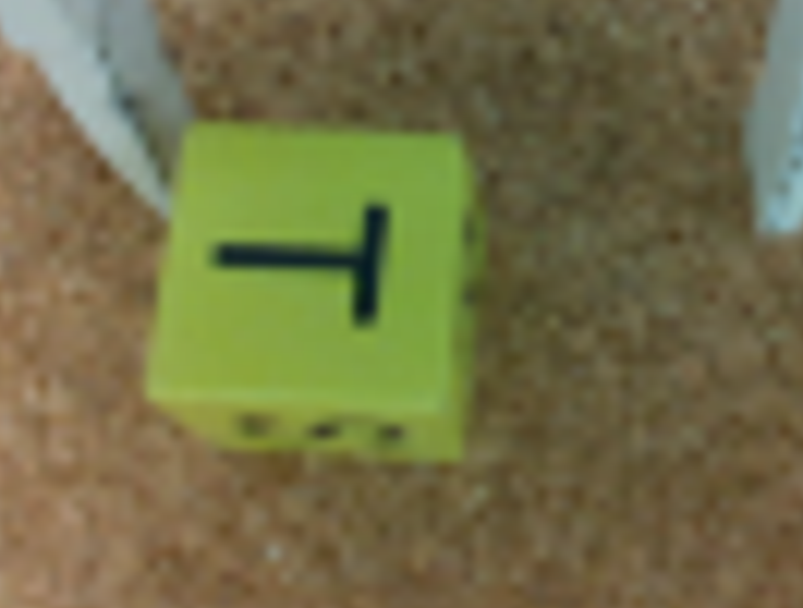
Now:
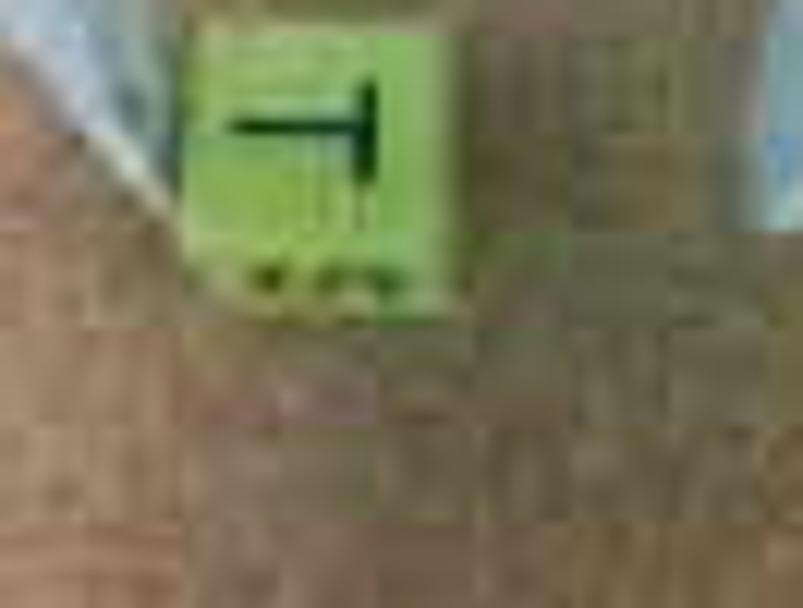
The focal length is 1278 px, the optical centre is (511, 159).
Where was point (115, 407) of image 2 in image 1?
[78, 556]
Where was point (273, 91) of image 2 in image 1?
[265, 212]
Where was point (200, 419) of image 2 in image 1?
[173, 574]
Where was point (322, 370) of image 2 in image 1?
[314, 521]
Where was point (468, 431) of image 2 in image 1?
[478, 600]
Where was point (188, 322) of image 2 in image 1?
[165, 457]
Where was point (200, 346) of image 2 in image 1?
[178, 487]
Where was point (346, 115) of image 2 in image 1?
[349, 244]
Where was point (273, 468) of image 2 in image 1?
out of view
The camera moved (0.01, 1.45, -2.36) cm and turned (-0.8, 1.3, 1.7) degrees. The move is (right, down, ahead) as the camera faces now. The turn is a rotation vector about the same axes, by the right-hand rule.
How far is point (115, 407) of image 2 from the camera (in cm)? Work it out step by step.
Same point in image 1: (78, 556)
Lens distortion: small
Corrected for the turn = (78, 556) rotated by (0.8, -1.3, -1.7) degrees = (59, 553)
Parallax in y = 553 - 407 = 146 px
Pixels from centre = 553 - 159 = 394 px
Depth = (focal length * move down - pixels from centre * move ahead) / parallax = (1278 * 1.45 - 394 * (-2.36)) / 146 = (1853.1 - (-929.84)) / 146 = 2782.94 / 146 = 19.1 cm
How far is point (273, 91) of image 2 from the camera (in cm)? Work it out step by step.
Same point in image 1: (265, 212)
Lens distortion: small
Corrected for the turn = (265, 212) rotated by (0.8, -1.3, -1.7) degrees = (236, 202)
Parallax in y = 202 - 91 = 111 px
Pixels from centre = 202 - 159 = 43 px
Depth = (focal length * move down - pixels from centre * move ahead) / parallax = (1278 * 1.45 - 43 * (-2.36)) / 111 = (1853.1 - (-101.48)) / 111 = 1954.58 / 111 = 17.6 cm
